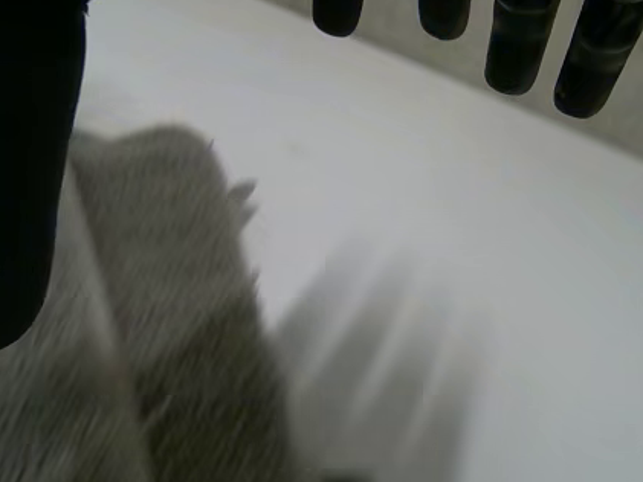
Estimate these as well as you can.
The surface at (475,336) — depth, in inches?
12.3 in

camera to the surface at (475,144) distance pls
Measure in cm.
54.7 cm

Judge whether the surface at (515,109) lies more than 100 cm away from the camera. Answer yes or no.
no

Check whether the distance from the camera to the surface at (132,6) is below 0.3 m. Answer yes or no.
no

